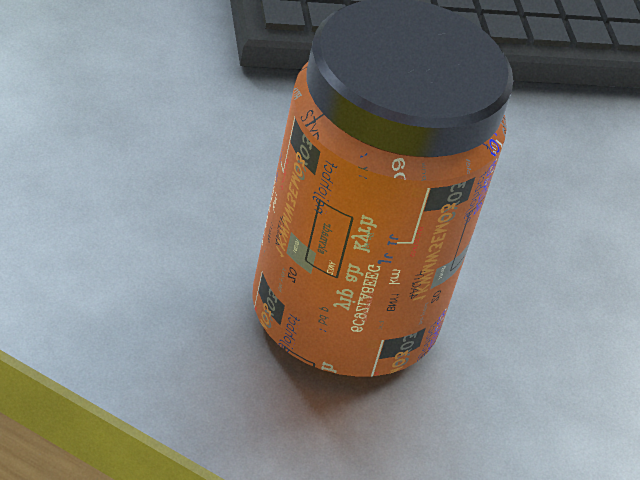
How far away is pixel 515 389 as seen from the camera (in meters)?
0.52

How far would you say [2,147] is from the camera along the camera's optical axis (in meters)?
0.56

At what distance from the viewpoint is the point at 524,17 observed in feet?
2.16

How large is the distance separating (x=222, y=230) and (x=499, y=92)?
0.463 feet

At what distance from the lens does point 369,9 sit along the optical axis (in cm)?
47.0

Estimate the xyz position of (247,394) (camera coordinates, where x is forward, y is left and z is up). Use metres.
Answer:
(0.501, 0.024, -0.050)

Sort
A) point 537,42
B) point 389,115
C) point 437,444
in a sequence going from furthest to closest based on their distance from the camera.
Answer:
1. point 537,42
2. point 437,444
3. point 389,115

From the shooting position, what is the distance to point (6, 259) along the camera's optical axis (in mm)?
526

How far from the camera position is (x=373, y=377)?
0.52 metres

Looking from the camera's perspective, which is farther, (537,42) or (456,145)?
(537,42)

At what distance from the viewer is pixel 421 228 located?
462 millimetres

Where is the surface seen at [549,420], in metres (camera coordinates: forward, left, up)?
(0.516, -0.077, -0.060)

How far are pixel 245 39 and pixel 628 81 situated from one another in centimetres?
16.6

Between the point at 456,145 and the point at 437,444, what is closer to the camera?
the point at 456,145

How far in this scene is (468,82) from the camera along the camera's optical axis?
1.483 ft

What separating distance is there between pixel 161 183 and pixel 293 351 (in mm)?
96

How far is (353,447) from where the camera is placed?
49.3 cm

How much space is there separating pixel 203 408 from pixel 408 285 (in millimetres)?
77

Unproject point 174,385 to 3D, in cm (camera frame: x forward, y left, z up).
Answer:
(49.9, 4.7, -4.7)

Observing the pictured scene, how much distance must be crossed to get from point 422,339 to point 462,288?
52 millimetres

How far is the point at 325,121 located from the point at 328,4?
193 millimetres

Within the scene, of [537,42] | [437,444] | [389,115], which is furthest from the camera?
[537,42]
